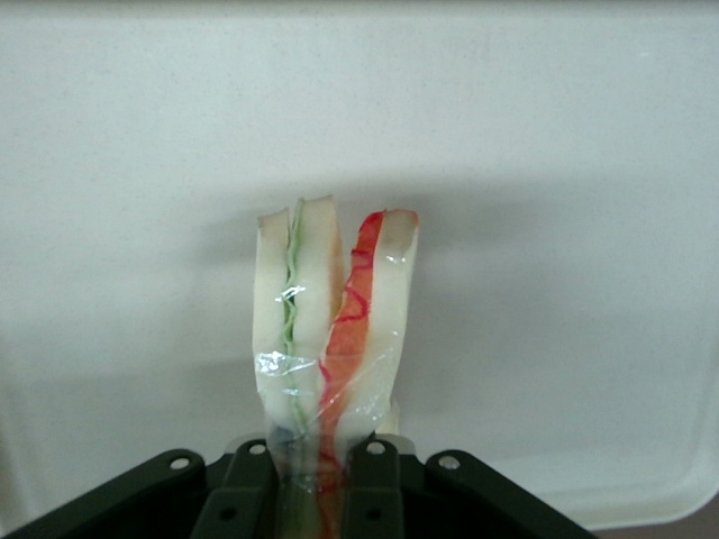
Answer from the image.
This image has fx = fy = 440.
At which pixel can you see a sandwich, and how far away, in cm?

(335, 326), 12.3 cm

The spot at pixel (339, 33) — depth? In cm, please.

16.6 cm

